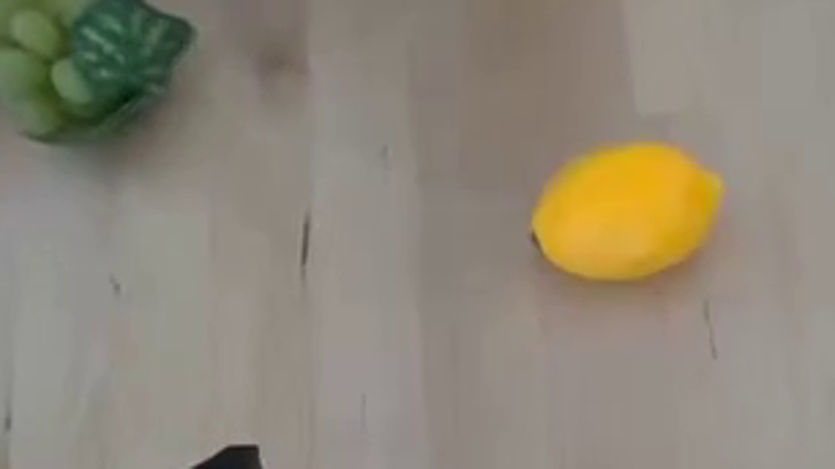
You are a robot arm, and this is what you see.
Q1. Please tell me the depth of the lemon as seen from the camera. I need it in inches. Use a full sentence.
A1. The distance from the camera to the lemon is 12.5 inches.

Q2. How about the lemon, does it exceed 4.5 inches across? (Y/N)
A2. N.

